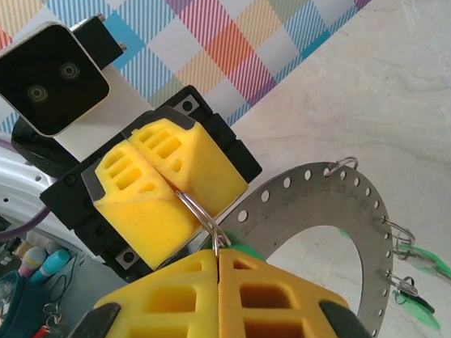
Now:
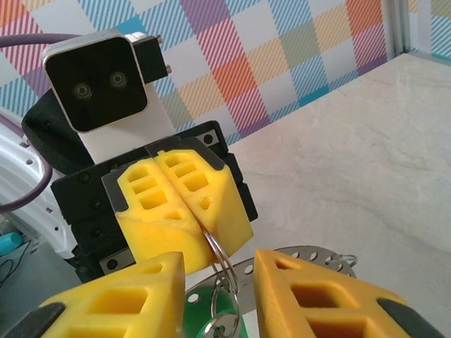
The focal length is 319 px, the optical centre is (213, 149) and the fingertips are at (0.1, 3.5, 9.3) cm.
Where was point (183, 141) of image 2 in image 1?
[155, 113]
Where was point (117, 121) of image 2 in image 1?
[84, 115]
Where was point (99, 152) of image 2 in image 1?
[80, 150]
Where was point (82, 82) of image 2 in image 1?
[34, 83]
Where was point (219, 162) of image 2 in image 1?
[190, 121]
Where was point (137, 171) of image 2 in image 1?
[112, 157]
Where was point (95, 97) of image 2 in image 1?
[52, 96]
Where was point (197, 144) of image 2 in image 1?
[169, 111]
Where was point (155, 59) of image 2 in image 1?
[103, 39]
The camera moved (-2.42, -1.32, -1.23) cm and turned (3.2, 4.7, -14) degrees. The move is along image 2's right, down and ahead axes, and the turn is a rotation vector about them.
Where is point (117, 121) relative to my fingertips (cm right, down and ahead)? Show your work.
In image 1: (84, 115)
Lens distortion: small
With the camera's turn undone = (84, 115) rotated by (-3.2, -4.7, 14) degrees = (64, 98)
Parallax in x = 64 - 117 = -53 px
Pixels from centre = 64 - 213 = -149 px
Depth = (focal length * move right - pixels from centre * move ahead) / parallax = (319 * (-2.42) - (-149) * (-1.23)) / (-53) = (-771.98 - 183.27) / (-53) = -955.25 / (-53) = 18.0 cm
Right of the camera = (x - centre x) * depth / focal length = (117 - 213) * 18.0 / 319 = -5.4 cm
Down from the camera = (y - centre y) * depth / focal length = (121 - 149) * 18.0 / 319 = -1.6 cm
From the fingertips = (right, down, depth) - fingertips = (-5.4, -1.6, 18.0) - (0.1, 3.5, 9.3) = (-5.5, -5.1, 8.7) cm
If I closed now, would that point be between the fingertips? no
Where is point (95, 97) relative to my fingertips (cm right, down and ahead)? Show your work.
In image 1: (52, 96)
Lens distortion: small
With the camera's turn undone = (52, 96) rotated by (-3.2, -4.7, 14) degrees = (36, 70)
Parallax in x = 36 - 95 = -59 px
Pixels from centre = 36 - 213 = -177 px
Depth = (focal length * move right - pixels from centre * move ahead) / parallax = (319 * (-2.42) - (-177) * (-1.23)) / (-59) = (-771.98 - 217.71) / (-59) = -989.69 / (-59) = 16.8 cm
Right of the camera = (x - centre x) * depth / focal length = (95 - 213) * 16.8 / 319 = -6.2 cm
Down from the camera = (y - centre y) * depth / focal length = (97 - 149) * 16.8 / 319 = -2.7 cm
From the fingertips = (right, down, depth) - fingertips = (-6.2, -2.7, 16.8) - (0.1, 3.5, 9.3) = (-6.3, -6.2, 7.5) cm
If I closed now, would that point be between the fingertips? no
